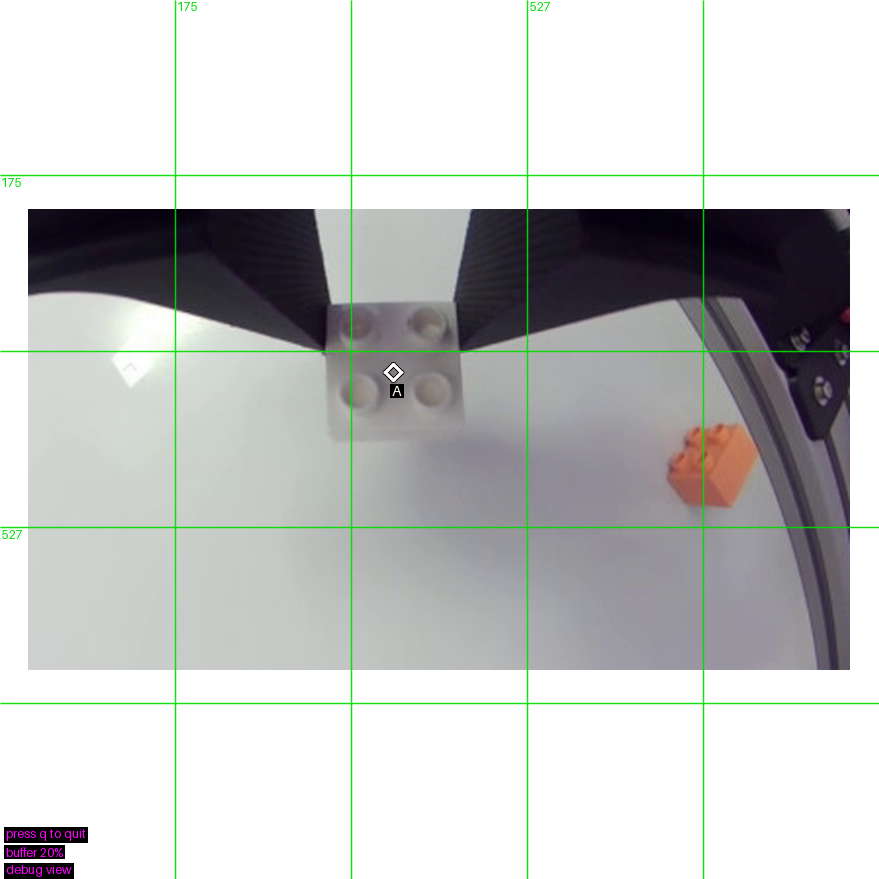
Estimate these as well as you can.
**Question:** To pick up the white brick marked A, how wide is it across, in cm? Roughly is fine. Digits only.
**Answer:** 3

